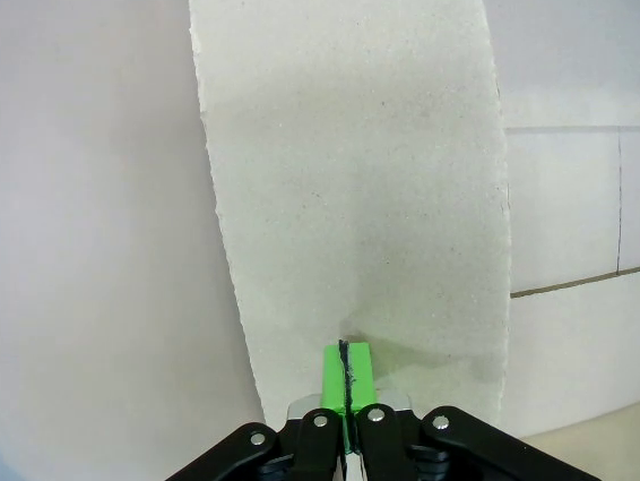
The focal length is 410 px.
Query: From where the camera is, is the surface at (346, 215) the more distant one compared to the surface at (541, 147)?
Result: No
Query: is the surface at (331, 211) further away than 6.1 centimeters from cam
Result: Yes
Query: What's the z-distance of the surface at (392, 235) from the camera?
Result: 13.8 centimeters
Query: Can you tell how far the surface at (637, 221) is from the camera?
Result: 21.5 centimeters
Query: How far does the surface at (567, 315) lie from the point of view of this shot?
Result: 23.1 centimeters
